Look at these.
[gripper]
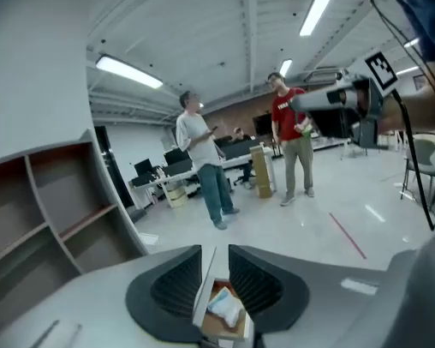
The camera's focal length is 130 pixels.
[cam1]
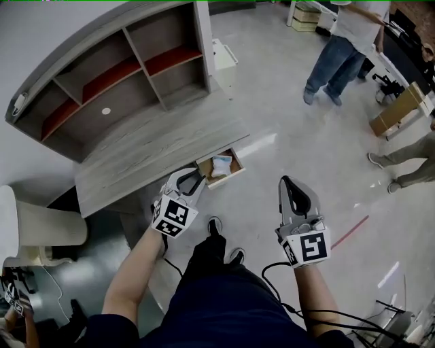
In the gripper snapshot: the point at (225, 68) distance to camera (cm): 271
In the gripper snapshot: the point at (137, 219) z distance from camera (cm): 304
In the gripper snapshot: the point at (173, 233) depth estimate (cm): 195
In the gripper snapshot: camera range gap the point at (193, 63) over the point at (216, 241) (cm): 76
